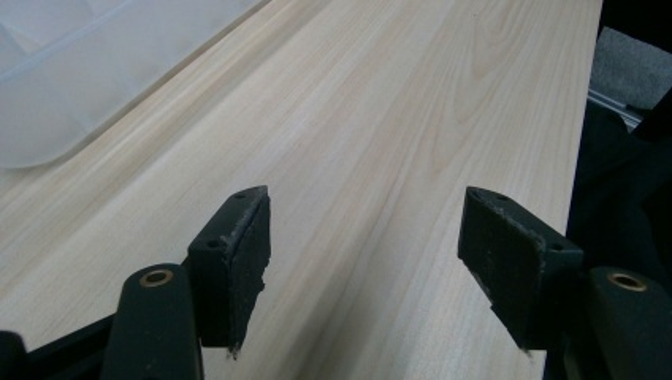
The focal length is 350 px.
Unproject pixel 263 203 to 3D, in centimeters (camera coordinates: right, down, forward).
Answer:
(-2.0, 0.4, 9.4)

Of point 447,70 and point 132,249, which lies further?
point 447,70

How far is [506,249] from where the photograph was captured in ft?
0.26

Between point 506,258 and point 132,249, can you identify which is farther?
point 132,249

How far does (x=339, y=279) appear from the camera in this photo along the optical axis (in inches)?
5.65

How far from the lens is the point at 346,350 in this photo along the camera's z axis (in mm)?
131

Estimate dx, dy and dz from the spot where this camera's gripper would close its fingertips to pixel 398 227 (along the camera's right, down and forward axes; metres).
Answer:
(0.019, 0.009, 0.045)

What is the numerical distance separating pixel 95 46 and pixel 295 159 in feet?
0.29

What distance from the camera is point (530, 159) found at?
18.9 centimetres

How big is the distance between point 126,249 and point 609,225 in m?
0.29

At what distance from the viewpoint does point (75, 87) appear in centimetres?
13.1

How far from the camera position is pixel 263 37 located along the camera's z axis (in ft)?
0.68

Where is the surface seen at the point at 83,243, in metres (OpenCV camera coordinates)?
(-0.101, 0.021, 0.136)

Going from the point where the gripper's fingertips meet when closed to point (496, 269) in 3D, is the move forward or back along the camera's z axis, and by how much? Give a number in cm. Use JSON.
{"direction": "back", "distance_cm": 3.2}

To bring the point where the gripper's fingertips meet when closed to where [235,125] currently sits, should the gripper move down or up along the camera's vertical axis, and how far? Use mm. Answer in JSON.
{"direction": "up", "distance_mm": 40}

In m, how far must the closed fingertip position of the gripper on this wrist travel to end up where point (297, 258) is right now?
0.05

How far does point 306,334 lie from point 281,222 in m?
0.05

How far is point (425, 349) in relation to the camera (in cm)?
13.4

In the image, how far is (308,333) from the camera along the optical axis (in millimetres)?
132

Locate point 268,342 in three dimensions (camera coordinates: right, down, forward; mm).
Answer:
(-25, 57, 128)

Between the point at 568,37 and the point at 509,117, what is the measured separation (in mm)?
108

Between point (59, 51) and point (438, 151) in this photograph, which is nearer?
point (59, 51)

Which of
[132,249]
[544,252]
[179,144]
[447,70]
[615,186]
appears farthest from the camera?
[615,186]

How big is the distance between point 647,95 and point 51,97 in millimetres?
1830

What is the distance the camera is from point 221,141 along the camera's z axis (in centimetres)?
16.7

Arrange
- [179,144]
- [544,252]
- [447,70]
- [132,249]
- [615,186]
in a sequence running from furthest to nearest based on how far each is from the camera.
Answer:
[615,186] > [447,70] > [179,144] > [132,249] > [544,252]

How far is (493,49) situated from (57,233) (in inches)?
10.32
